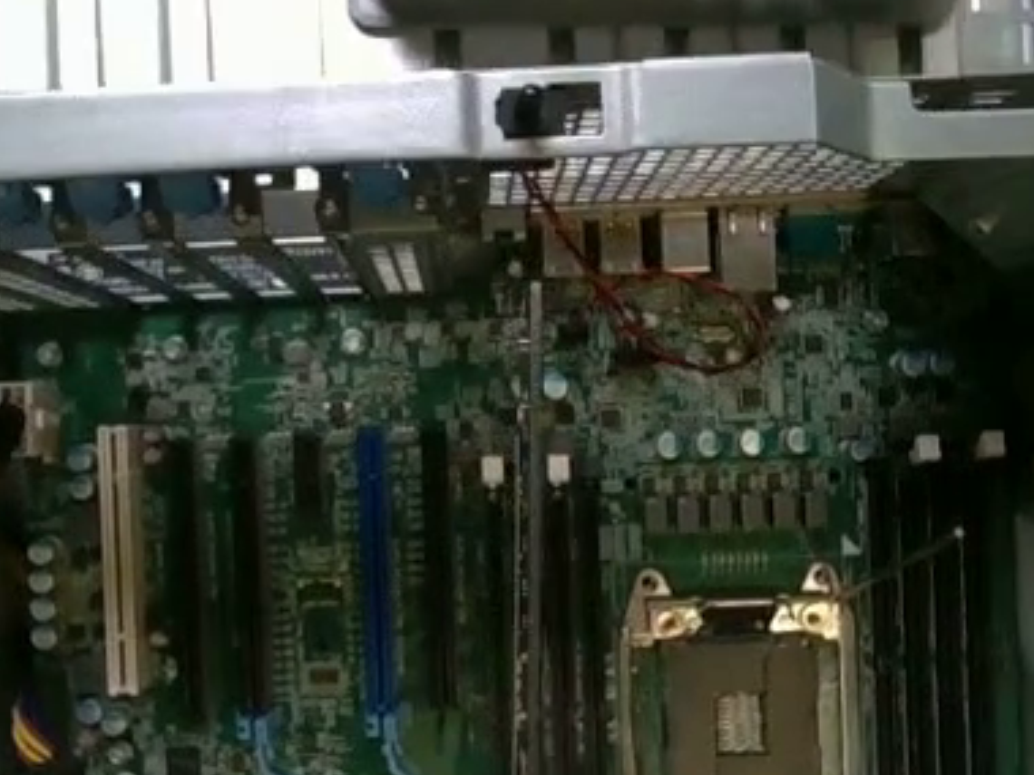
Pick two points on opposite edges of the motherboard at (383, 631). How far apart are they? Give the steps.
Physical size ≈ 31.7 cm
Edge pixels: (33, 650), (1006, 599)
Size in the image = √((1006 − 33)² + (650 − 599)²) = 974 px
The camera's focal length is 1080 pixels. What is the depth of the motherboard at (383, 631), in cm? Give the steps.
Distance = focal length × physical size / size in the image = 1080 × 31.7 / 974 = 35.1 cm
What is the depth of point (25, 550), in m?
0.351
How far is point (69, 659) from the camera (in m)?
0.352
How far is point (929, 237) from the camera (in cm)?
32.9
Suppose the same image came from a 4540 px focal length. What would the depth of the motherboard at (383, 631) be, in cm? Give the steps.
Distance = focal length × physical size / size in the image = 4540 × 31.7 / 974 = 147.8 cm
